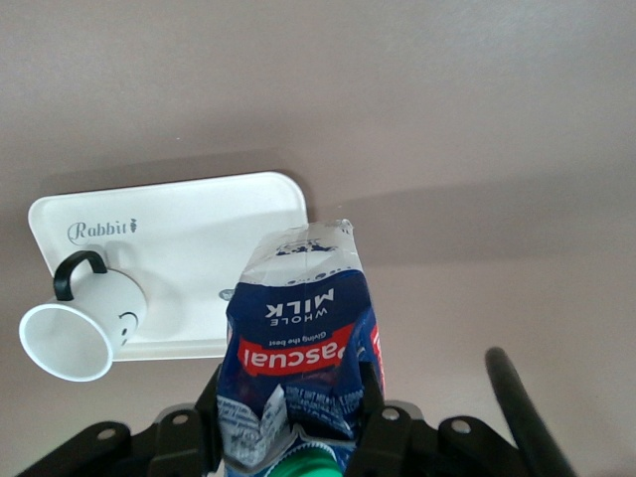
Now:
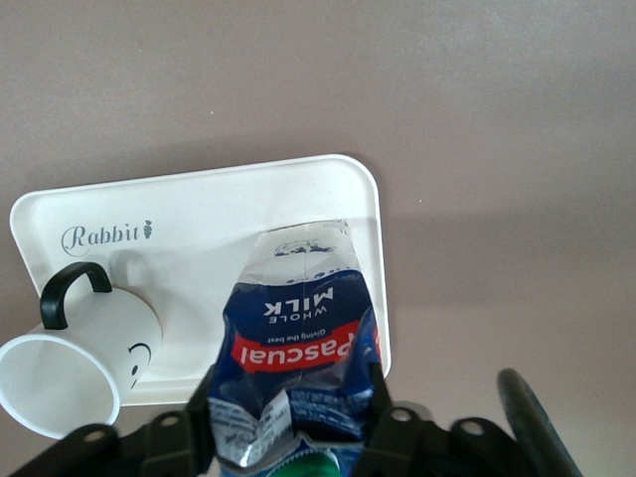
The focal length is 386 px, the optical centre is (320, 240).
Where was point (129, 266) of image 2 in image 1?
[120, 253]
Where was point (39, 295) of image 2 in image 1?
[52, 275]
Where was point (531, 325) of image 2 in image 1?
[432, 304]
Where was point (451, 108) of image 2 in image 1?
[359, 138]
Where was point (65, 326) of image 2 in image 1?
[71, 298]
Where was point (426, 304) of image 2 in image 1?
hidden
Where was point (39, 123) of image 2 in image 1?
[48, 144]
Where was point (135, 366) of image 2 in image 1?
[125, 329]
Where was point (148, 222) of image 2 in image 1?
[133, 220]
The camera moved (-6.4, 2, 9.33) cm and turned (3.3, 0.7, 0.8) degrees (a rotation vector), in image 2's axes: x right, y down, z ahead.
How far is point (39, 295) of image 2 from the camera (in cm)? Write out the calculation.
Same point in image 1: (52, 275)
Lens distortion: small
Corrected for the turn = (52, 275) rotated by (-3.3, -0.7, -0.8) degrees = (44, 302)
Parallax in y = 302 − 295 = 7 px, too small to triangulate
Depth ≈ 34.5 cm
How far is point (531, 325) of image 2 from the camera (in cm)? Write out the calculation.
Same point in image 1: (432, 304)
Lens distortion: small
Corrected for the turn = (432, 304) rotated by (-3.3, -0.7, -0.8) degrees = (429, 325)
Parallax in x = 429 − 531 = -102 px
Pixels from centre = 429 − 320 = 109 px
Depth = (focal length × move right − pixels from centre × move ahead) / parallax = (386 × (-6.4) − 109 × 9.33) / (-102) = (-2470.4 − 1016.97) / (-102) = -3487.37 / (-102) = 34.2 cm
